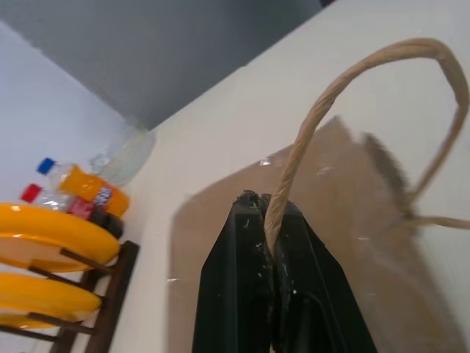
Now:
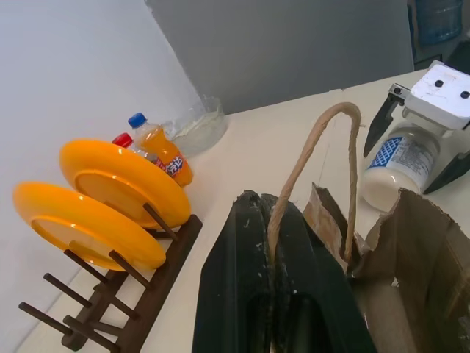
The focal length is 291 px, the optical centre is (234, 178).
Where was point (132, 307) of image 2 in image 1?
out of view
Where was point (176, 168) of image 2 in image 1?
[106, 198]
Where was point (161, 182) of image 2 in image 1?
[65, 223]
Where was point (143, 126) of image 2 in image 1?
[54, 169]
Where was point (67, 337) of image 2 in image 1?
out of view
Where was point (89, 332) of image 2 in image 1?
out of view
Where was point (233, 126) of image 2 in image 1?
[161, 137]
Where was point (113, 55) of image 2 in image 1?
[11, 107]
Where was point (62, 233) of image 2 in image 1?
out of view
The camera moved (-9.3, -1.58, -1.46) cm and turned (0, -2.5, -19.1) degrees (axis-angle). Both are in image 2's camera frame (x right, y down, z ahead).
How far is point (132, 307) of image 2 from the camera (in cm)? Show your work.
Match in image 1: out of view, so can't triangulate
Depth: about 37.4 cm
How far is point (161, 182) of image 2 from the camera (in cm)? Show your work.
Match in image 1: (65, 223)
Lens distortion: small
With the camera's turn undone = (65, 223) rotated by (0, 2.5, 19.1) degrees = (76, 168)
Disparity in x = 76 - 161 = -85 px
Pixels from centre = 76 - 234 = -158 px
Depth = (focal length * move right - pixels from centre * move ahead) / disparity = (291 * (-9.3) - (-158) * (-1.46)) / (-85) = (-2706.3 - 230.68) / (-85) = -2936.98 / (-85) = 34.6 cm
